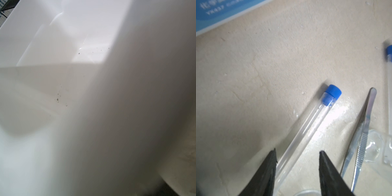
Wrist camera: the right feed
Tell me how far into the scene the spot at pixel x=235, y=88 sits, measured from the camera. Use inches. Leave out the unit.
4

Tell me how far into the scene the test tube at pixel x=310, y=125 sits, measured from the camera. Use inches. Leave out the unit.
5

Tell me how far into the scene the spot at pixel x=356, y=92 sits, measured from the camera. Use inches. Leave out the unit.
5

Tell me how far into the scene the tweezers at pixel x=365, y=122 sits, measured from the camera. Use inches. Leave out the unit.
6

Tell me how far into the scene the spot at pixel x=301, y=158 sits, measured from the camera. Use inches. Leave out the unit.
5

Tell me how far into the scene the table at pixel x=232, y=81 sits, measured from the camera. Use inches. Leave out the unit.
4

